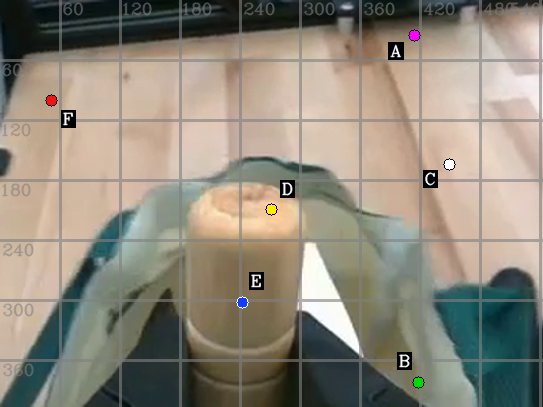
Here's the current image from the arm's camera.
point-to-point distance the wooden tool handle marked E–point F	47.9 cm
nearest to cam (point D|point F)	point D
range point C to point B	30.4 cm
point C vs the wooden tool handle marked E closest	the wooden tool handle marked E
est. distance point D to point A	51.7 cm
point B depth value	16.5 cm
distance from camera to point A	56.2 cm
